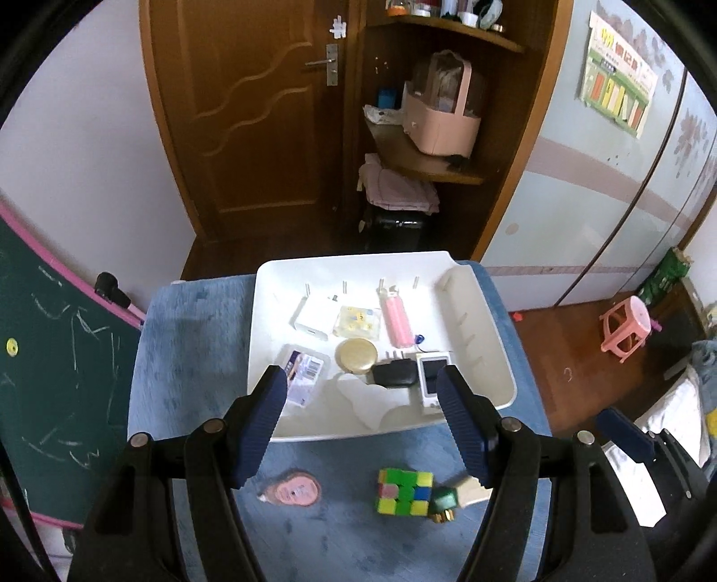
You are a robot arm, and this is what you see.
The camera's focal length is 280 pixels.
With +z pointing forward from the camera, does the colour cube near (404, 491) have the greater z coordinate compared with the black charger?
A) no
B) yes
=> A)
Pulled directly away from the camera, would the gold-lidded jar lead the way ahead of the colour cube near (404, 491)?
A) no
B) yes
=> B)
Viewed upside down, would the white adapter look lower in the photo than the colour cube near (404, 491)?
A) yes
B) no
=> A)
